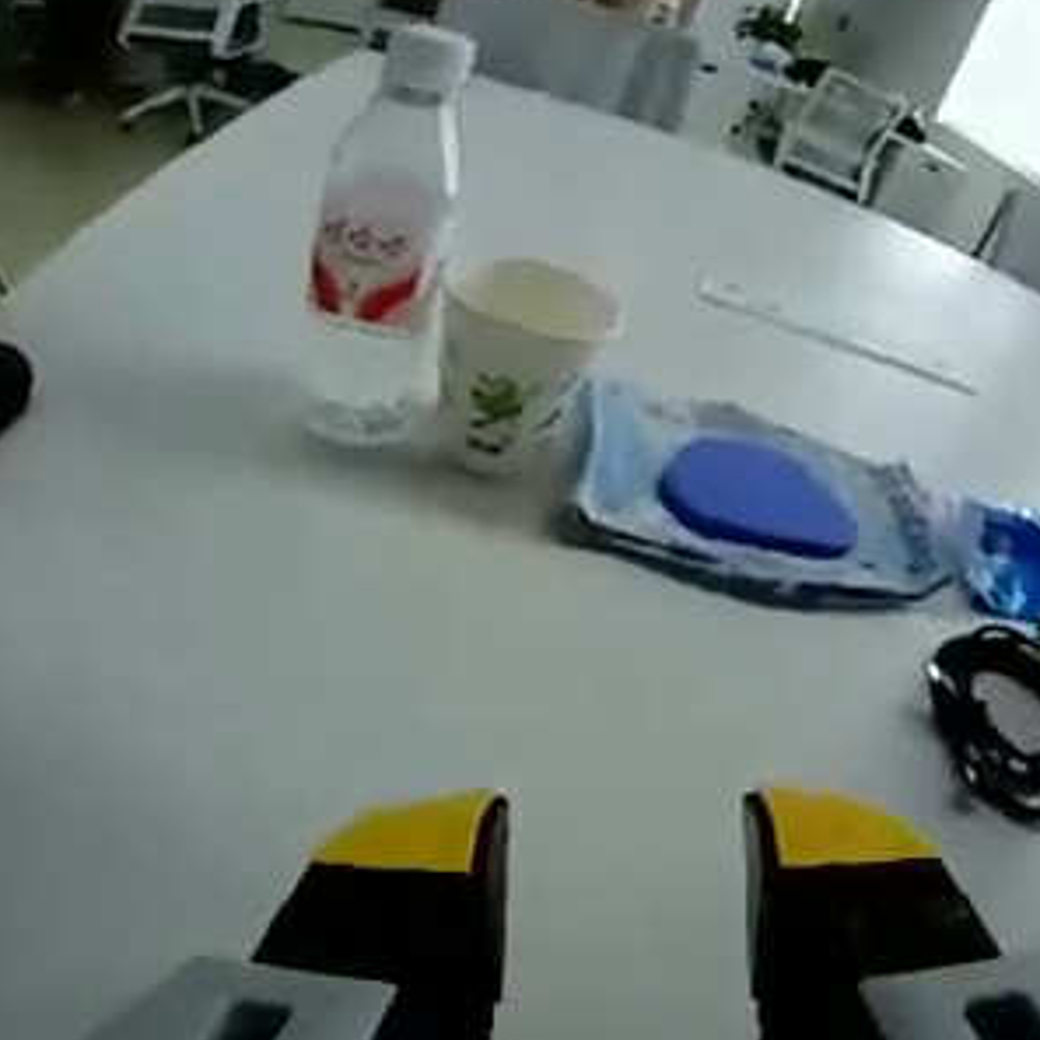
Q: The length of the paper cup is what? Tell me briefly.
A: In the real world, the longest dimension of the paper cup is about 0.096m.
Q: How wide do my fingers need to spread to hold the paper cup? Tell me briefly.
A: The physical width of the paper cup comes out to 0.060m.
